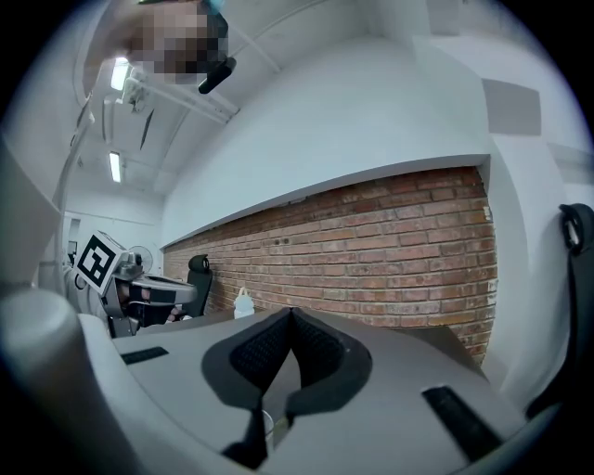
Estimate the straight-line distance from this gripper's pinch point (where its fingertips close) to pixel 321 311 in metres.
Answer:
0.652

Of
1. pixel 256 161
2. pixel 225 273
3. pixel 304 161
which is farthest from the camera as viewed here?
pixel 225 273

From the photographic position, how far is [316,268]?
2.320ft

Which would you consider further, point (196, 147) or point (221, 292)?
point (196, 147)

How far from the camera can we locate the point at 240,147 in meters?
1.016

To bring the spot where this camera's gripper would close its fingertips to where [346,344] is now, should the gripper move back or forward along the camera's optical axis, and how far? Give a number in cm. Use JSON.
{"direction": "back", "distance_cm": 4.6}

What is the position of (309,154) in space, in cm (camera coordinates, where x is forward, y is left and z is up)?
(64.2, -6.8, 42.5)

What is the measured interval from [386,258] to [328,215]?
344 millimetres

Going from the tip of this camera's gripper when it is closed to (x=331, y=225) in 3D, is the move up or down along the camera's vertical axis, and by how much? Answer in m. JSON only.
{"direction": "up", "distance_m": 0.118}

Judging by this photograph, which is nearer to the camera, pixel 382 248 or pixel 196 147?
pixel 382 248

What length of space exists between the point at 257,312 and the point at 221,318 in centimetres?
23.0

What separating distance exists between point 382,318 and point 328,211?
1.861 feet

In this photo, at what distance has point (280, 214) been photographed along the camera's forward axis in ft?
2.856

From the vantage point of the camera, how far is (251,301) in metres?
0.538

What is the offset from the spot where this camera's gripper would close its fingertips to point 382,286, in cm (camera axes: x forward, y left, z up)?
(42.3, -37.9, -15.0)

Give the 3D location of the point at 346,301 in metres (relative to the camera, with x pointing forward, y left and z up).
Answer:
(0.603, -0.237, -0.295)

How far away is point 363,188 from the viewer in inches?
24.29

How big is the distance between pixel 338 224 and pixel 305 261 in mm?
258

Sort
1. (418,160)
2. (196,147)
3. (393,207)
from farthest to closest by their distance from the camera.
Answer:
(196,147) > (393,207) > (418,160)

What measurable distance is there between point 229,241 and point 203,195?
2.077ft

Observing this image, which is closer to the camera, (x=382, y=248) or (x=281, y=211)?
(x=382, y=248)

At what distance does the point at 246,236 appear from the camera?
3.382 feet

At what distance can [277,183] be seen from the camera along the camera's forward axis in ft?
2.413

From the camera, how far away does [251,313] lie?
51.8 cm

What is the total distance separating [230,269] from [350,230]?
978 millimetres

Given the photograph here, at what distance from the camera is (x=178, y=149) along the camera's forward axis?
173.8 centimetres

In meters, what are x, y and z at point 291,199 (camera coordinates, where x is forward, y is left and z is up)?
(0.770, 0.023, 0.219)
